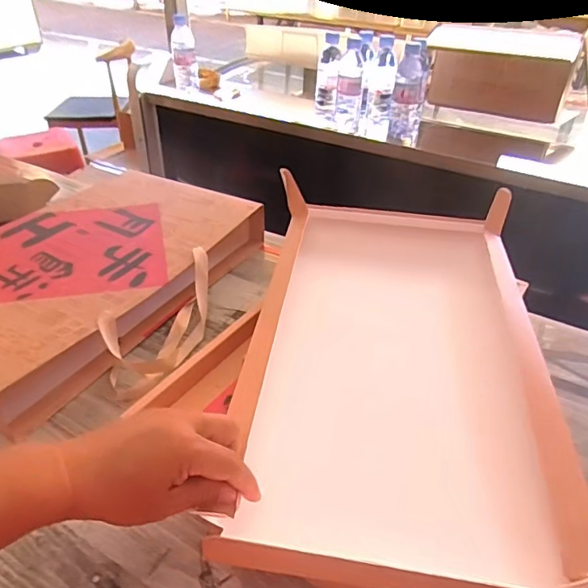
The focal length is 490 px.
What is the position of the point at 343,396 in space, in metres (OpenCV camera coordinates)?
(0.051, 0.105, 0.507)

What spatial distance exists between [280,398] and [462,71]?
100.7 centimetres

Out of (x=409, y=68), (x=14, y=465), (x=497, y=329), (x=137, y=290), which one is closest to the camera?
(x=14, y=465)

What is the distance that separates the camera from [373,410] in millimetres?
499

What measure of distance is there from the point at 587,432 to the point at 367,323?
275mm

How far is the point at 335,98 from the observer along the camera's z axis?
112.0cm

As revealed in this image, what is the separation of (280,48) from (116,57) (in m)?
1.261

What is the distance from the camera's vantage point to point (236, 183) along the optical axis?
8.236 feet

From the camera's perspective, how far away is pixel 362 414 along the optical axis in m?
0.497

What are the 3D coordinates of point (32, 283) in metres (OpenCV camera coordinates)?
(-0.349, -0.013, 0.656)

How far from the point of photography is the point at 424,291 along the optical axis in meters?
0.609

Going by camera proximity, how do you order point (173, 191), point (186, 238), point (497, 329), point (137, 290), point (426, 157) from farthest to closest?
point (426, 157) > point (173, 191) > point (186, 238) > point (137, 290) > point (497, 329)

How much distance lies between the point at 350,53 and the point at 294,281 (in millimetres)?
688

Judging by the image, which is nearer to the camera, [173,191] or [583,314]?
[173,191]

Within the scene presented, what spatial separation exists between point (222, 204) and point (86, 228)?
219 mm

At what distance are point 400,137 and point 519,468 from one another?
0.856m

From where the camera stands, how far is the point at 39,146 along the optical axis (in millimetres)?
2049

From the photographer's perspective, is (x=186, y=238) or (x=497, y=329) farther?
(x=186, y=238)

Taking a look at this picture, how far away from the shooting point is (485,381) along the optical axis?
1.637 feet

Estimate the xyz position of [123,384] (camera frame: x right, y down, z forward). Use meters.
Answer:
(-0.206, 0.109, 0.594)

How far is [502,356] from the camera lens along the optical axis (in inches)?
20.39

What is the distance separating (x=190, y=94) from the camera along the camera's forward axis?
130.1 cm

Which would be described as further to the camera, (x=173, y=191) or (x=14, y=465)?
(x=173, y=191)
